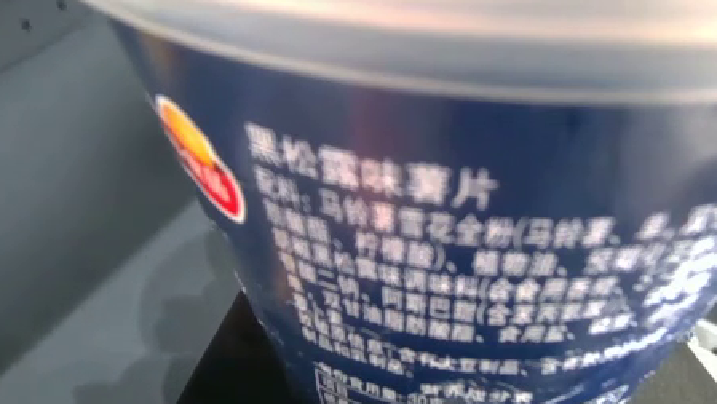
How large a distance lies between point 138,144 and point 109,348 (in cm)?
11.7

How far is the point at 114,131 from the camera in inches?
12.02

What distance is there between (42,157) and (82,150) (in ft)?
0.064

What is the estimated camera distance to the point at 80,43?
347 mm

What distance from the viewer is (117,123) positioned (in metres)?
0.309

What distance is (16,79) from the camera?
0.325 metres

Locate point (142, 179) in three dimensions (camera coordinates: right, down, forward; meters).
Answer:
(-0.114, -0.012, 0.288)

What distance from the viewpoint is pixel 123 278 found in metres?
0.256

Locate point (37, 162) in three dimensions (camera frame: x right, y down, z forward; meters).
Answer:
(-0.170, -0.021, 0.290)

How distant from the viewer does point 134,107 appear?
317 millimetres

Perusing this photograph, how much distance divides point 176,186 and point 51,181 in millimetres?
62

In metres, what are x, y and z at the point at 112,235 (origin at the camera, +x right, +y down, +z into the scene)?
(-0.121, 0.017, 0.268)

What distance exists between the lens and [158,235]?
0.886 ft

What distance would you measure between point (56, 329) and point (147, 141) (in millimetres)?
112

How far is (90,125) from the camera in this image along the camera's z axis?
306mm

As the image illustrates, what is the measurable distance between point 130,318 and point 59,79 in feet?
0.553

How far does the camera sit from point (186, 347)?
0.784ft
